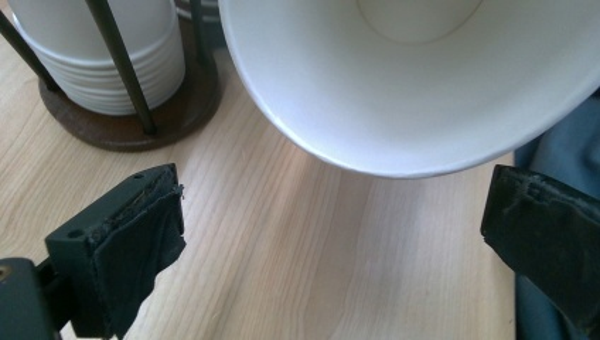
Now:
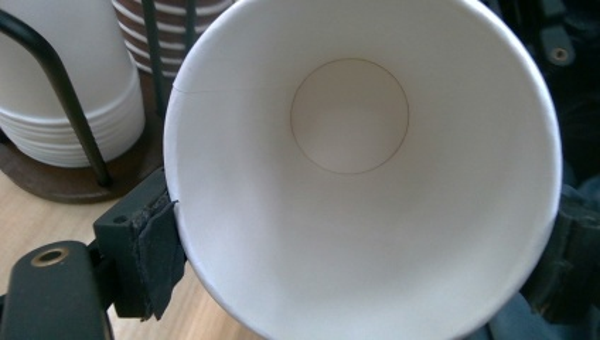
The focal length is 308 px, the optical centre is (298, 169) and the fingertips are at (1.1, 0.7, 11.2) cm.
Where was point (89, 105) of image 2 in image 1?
[133, 46]
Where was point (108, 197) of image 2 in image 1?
[154, 145]
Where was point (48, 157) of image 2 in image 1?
[96, 105]
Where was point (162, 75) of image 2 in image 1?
[202, 21]
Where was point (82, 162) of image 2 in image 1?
[128, 109]
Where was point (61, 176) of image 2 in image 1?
[109, 124]
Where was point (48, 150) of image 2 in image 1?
[96, 97]
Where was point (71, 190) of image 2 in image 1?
[119, 138]
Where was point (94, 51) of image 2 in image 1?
out of view
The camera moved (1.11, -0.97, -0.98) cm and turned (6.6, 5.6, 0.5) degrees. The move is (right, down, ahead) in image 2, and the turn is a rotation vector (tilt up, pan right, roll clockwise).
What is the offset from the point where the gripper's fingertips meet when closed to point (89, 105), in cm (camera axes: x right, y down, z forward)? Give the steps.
Match in image 1: (133, 46)
Lens distortion: small
Corrected for the turn = (133, 46) rotated by (-6.6, -5.6, -0.5) degrees = (99, 81)
Disparity in y = 81 - 105 = -24 px
Pixels from centre = 81 - 169 = -88 px
Depth = (focal length * move down - pixels from centre * move ahead) / disparity = (308 * (-0.97) - (-88) * (-0.98)) / (-24) = (-298.76 - 86.24) / (-24) = -385 / (-24) = 16.0 cm
Right of the camera = (x - centre x) * depth / focal length = (89 - 298) * 16.0 / 308 = -10.9 cm
Down from the camera = (y - centre y) * depth / focal length = (105 - 169) * 16.0 / 308 = -3.3 cm
From the fingertips = (right, down, depth) - fingertips = (-10.9, -3.3, 16.0) - (1.1, 0.7, 11.2) = (-12.0, -4.0, 4.8) cm
Between the fingers? no
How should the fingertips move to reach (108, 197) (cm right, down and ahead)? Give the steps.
Match in image 1: (154, 145)
Lens distortion: small
Corrected for the turn = (154, 145) rotated by (-6.6, -5.6, -0.5) degrees = (116, 182)
Disparity in y = 182 - 197 = -15 px
Pixels from centre = 182 - 169 = 13 px
Depth = (focal length * move down - pixels from centre * move ahead) / disparity = (308 * (-0.97) - 13 * (-0.98)) / (-15) = (-298.76 - (-12.74)) / (-15) = -286.02 / (-15) = 19.1 cm
Right of the camera = (x - centre x) * depth / focal length = (108 - 298) * 19.1 / 308 = -11.8 cm
Down from the camera = (y - centre y) * depth / focal length = (197 - 169) * 19.1 / 308 = 1.7 cm
From the fingertips = (right, down, depth) - fingertips = (-11.8, 1.7, 19.1) - (1.1, 0.7, 11.2) = (-12.9, 1.0, 7.9) cm
Between the fingers? no
